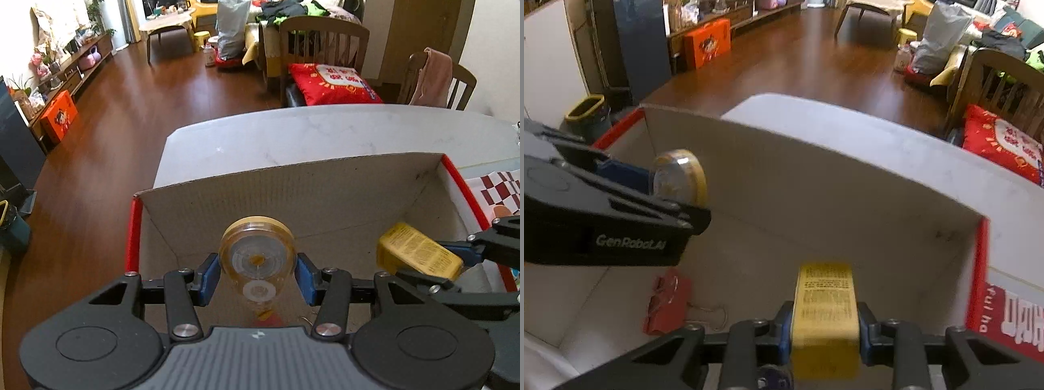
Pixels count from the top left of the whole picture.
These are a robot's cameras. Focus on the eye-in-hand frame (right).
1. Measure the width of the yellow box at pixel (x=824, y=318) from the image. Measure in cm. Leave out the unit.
2.7
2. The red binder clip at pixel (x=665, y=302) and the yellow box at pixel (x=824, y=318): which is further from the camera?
red binder clip
